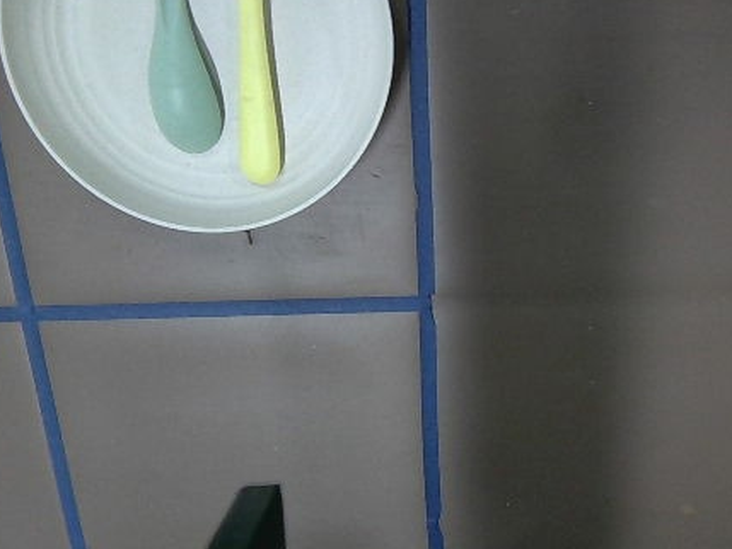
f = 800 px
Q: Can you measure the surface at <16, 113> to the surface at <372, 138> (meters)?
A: The vector from the surface at <16, 113> to the surface at <372, 138> has a length of 0.202 m.
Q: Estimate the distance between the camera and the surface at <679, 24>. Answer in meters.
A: The distance between the lens and the surface at <679, 24> is 0.407 m.
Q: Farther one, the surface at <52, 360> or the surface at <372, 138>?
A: Of the surface at <52, 360> and the surface at <372, 138>, the camera is farther from the surface at <52, 360>.
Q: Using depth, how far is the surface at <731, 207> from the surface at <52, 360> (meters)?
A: Taking depth into account, the surface at <731, 207> and the surface at <52, 360> are 0.420 m apart.
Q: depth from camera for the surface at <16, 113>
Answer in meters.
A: The surface at <16, 113> has a depth from the camera of 0.471 m.
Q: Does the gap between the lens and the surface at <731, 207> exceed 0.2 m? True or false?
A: True.
